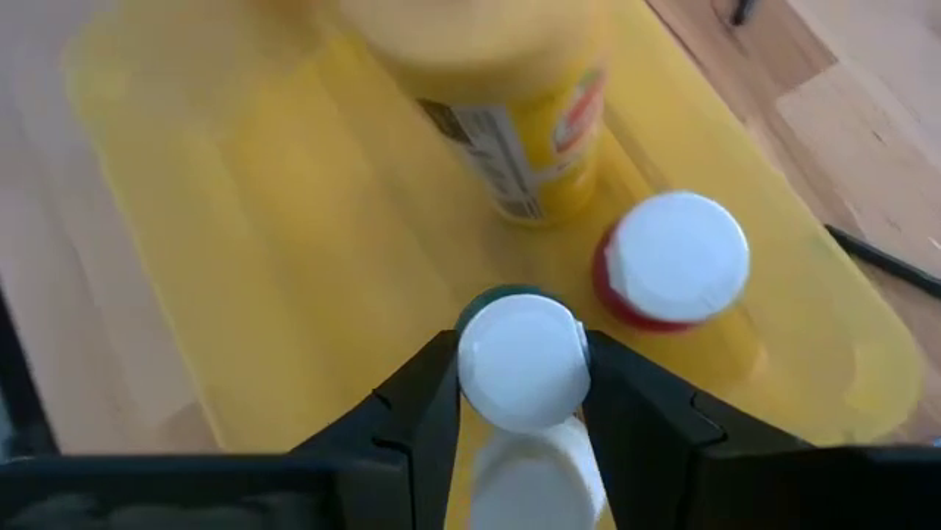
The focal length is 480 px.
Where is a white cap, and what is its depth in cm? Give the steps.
Pixel: (678, 248)
Endpoints: (631, 211), (727, 307)
Apparent span = √((727 - 631)² + (307 - 211)²) = 136 px
Actual span ≈ 2.8 cm
Depth = focal length · actual span / apparent span = 480 · 2.8 / 136 = 9.9 cm
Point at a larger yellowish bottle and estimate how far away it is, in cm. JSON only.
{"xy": [494, 61], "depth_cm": 7.6}
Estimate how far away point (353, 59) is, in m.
0.24
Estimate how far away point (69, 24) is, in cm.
28.2
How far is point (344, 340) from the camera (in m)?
0.22
